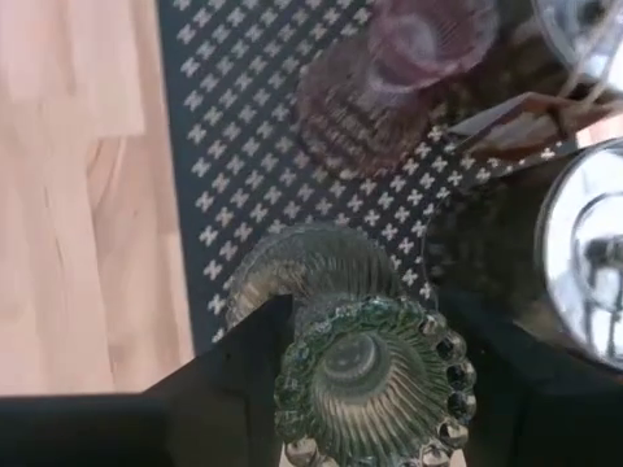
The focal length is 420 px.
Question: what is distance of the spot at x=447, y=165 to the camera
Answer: 220 mm

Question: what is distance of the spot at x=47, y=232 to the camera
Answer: 314 mm

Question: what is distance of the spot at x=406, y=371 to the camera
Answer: 87 mm

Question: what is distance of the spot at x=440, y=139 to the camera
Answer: 220 mm

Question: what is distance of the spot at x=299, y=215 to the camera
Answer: 206 mm

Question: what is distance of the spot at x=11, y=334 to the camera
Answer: 307 mm

